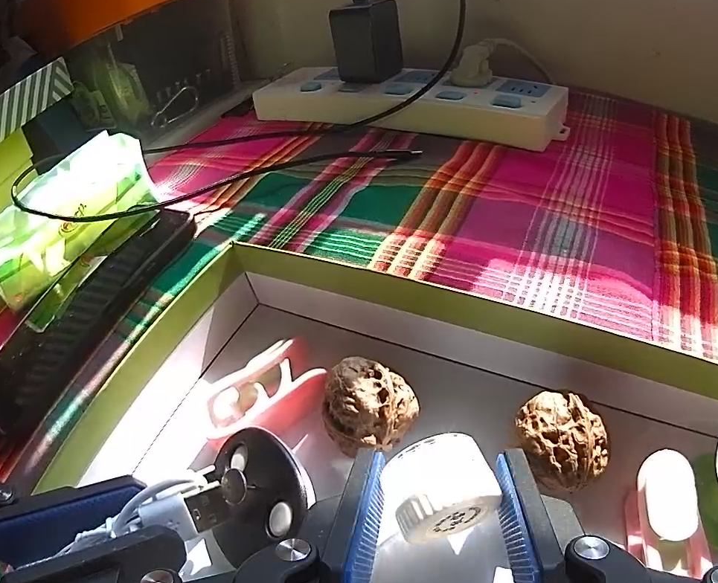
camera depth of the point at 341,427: 12.6 cm
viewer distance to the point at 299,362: 16.5 cm
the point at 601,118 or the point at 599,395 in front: the point at 599,395
